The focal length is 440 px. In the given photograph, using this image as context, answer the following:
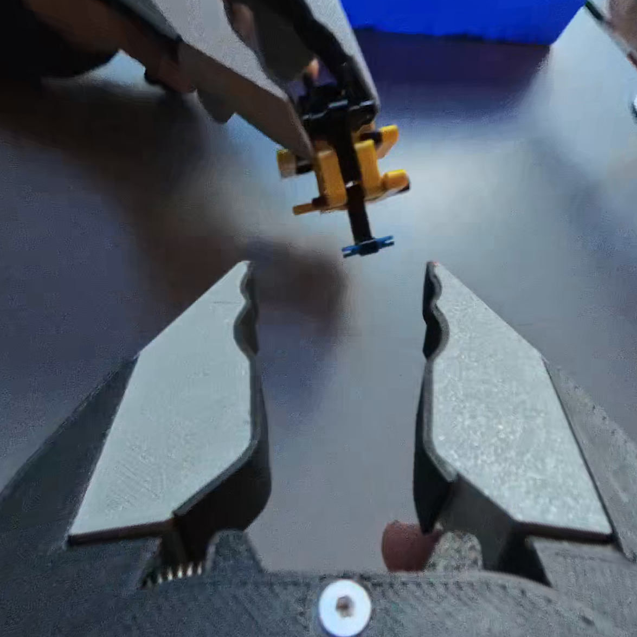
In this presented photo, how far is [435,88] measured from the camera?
334 mm

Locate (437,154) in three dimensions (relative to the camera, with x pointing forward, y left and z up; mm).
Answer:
(297, -84, 115)

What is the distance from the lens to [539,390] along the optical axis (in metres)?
0.08

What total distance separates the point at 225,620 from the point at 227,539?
1.1cm

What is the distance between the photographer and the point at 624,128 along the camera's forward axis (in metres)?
0.35

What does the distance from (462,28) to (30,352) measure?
15.66 inches

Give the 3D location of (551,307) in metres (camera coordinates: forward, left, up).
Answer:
(0.249, -0.138, 0.007)

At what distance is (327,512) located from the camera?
0.596 feet

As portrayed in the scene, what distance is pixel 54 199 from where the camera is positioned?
23.3 centimetres

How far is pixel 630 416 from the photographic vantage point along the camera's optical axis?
0.22 metres

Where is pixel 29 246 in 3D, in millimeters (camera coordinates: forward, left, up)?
(219, 138, 35)

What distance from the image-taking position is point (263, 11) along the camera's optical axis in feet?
0.67

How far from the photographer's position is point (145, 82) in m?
0.28

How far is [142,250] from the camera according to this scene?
0.23m
